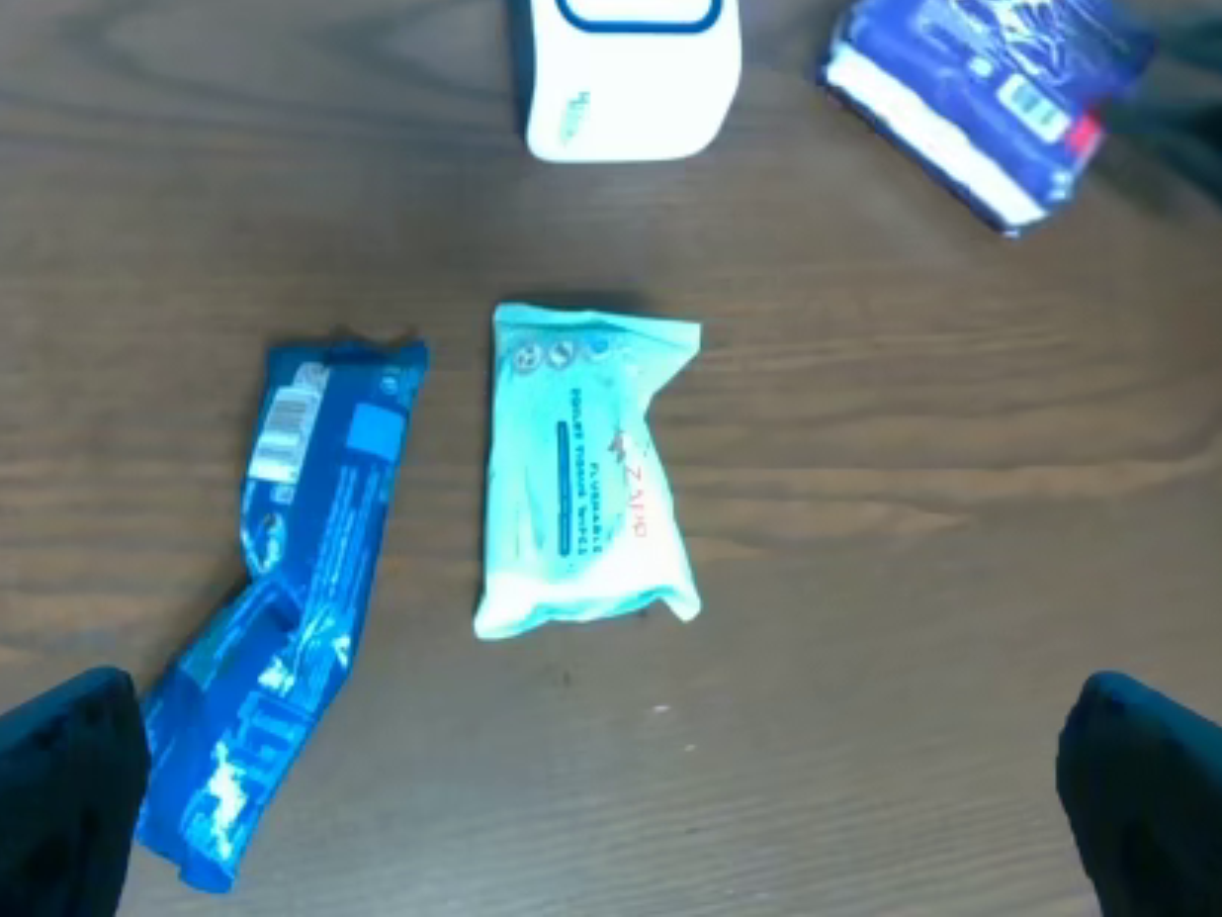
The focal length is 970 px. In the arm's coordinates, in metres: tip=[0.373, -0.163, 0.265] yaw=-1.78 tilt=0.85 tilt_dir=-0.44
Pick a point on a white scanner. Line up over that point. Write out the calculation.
White scanner: at (633, 57)
Going straight down, the gripper lands at: (396, 745)
Offset right in the image ≈ 0.067 m
Offset up in the image ≈ 0.258 m
Image right, in the arm's axes = (cos(yaw), sin(yaw)) = (cos(-1.78), sin(-1.78)) = (-0.208, -0.978)
Image up, in the arm's axes = (-sin(yaw), cos(yaw)) = (0.978, -0.208)
Move = offset right · image right + offset up · image up = 0.067 · (-0.208, -0.978) + 0.258 · (0.978, -0.208) = (0.238, -0.119) m
Target = tip + move = (0.373, -0.163) + (0.238, -0.119) = (0.611, -0.282) m
Distance to move = √(0.238² + (-0.119)²) = 0.266 m
Lined up to begin with (within 0.02 m)? 0.266 ≥ 0.02, so no
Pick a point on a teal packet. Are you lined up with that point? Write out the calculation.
Teal packet: at (585, 559)
Going straight down, the gripper lands at: (396, 745)
Offset right in the image ≈ 0.058 m
Offset up in the image ≈ 0.062 m
Image right, in the arm's axes = (cos(yaw), sin(yaw)) = (cos(-1.78), sin(-1.78)) = (-0.208, -0.978)
Image up, in the arm's axes = (-sin(yaw), cos(yaw)) = (0.978, -0.208)
Move = offset right · image right + offset up · image up = 0.058 · (-0.208, -0.978) + 0.062 · (0.978, -0.208) = (0.049, -0.070) m
Target = tip + move = (0.373, -0.163) + (0.049, -0.070) = (0.422, -0.233) m
Distance to move = √(0.049² + (-0.070)²) = 0.085 m
Lined up (within 0.02 m)? 0.085 ≥ 0.02, so no
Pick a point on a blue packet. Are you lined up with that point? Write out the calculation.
Blue packet: at (983, 51)
Going straight down, the gripper lands at: (396, 745)
Offset right in the image ≈ 0.236 m
Offset up in the image ≈ 0.301 m
Image right, in the arm's axes = (cos(yaw), sin(yaw)) = (cos(-1.78), sin(-1.78)) = (-0.208, -0.978)
Image up, in the arm's axes = (-sin(yaw), cos(yaw)) = (0.978, -0.208)
Move = offset right · image right + offset up · image up = 0.236 · (-0.208, -0.978) + 0.301 · (0.978, -0.208) = (0.245, -0.293) m
Target = tip + move = (0.373, -0.163) + (0.245, -0.293) = (0.618, -0.456) m
Distance to move = √(0.245² + (-0.293)²) = 0.382 m
Lined up (within 0.02 m)? 0.382 ≥ 0.02, so no
